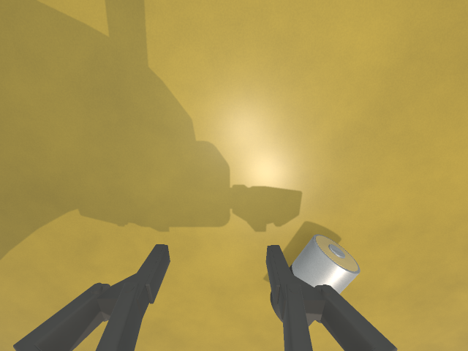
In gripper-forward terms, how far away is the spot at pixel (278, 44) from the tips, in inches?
1
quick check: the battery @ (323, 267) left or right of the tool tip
right
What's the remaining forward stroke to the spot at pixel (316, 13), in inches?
1
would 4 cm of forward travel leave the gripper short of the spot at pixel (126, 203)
no
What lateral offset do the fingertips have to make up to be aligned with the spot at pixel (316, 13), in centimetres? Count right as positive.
5
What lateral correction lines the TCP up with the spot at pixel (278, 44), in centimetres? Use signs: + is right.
3
